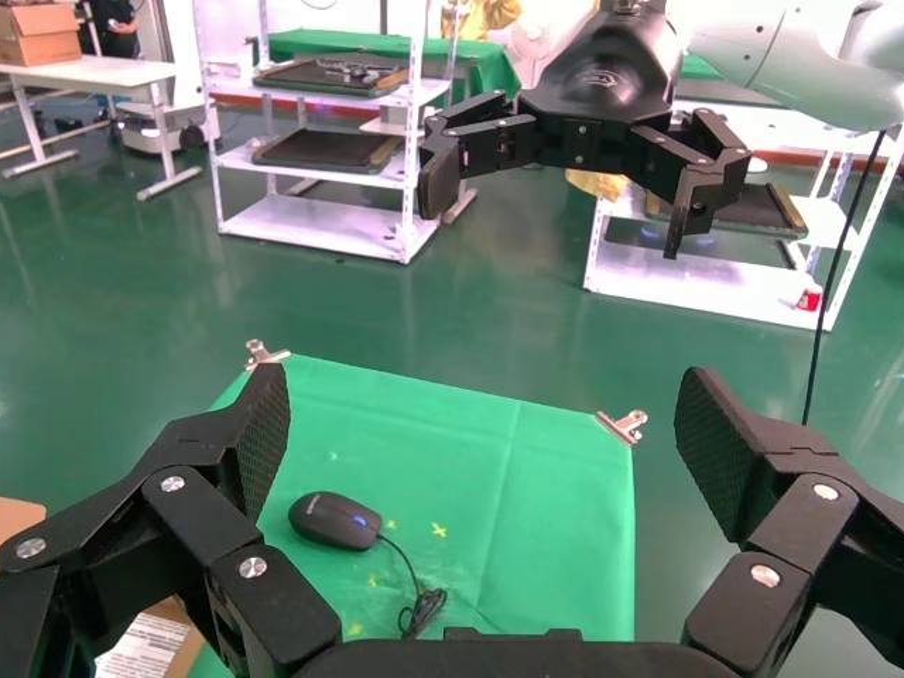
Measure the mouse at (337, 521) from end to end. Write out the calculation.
Physical size ≈ 10.1 cm
Edges: (291, 506), (378, 535)
Size in the image = √((378 - 291)² + (535 - 506)²) = 92 px
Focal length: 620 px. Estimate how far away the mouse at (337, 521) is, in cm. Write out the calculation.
Depth = focal length · physical size / size in the image = 620 · 10.1 / 92 = 68.1 cm
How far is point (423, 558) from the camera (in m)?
0.668
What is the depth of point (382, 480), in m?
0.761
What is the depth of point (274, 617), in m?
0.077
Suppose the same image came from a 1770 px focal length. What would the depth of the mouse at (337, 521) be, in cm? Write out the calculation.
Depth = focal length · physical size / size in the image = 1770 · 10.1 / 92 = 194.3 cm
